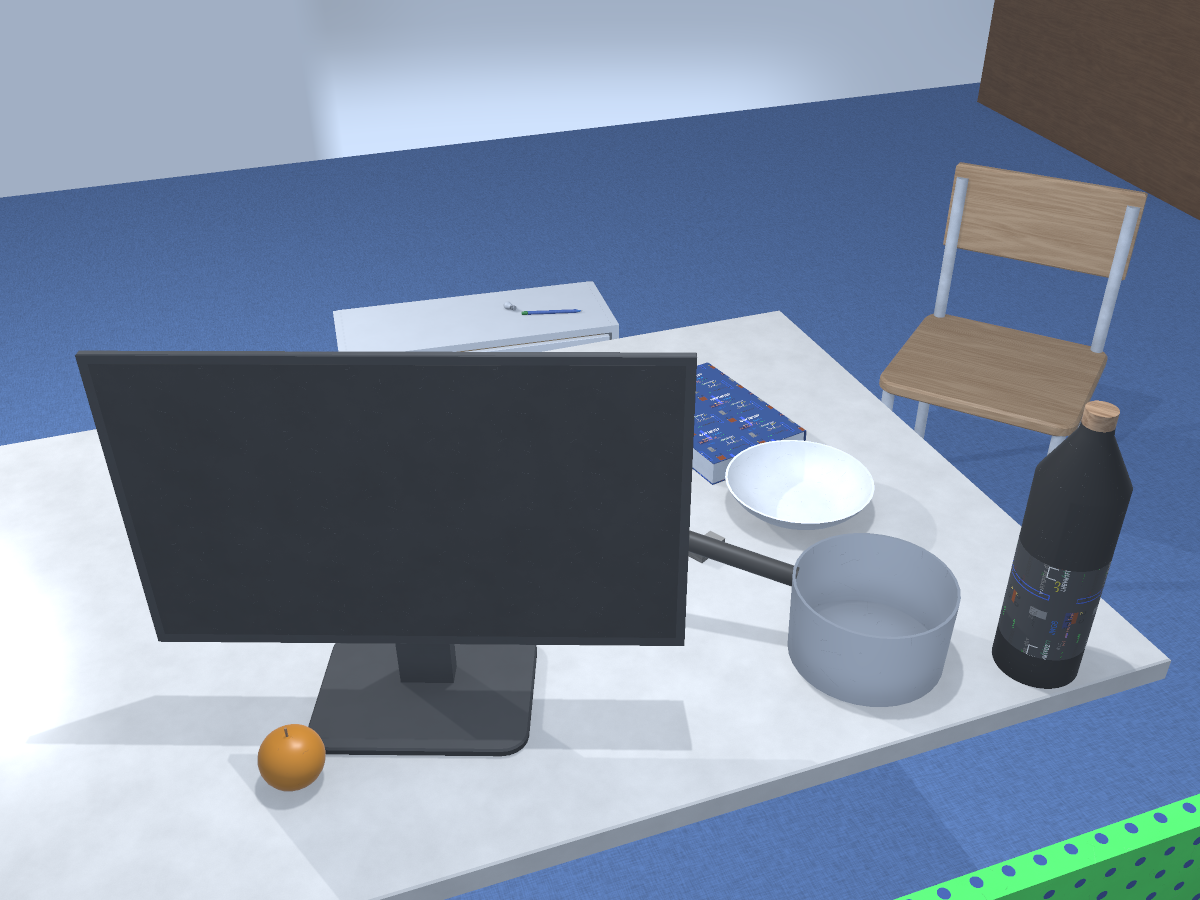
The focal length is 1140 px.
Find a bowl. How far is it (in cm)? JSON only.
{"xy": [799, 484], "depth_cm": 148.4}
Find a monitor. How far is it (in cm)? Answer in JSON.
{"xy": [406, 518], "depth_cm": 105.1}
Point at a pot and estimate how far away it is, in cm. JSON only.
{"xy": [864, 602], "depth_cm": 128.8}
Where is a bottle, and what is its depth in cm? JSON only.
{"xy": [1064, 553], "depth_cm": 108.7}
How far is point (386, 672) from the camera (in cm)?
119.1
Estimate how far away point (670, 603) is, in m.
1.100
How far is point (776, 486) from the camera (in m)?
1.481
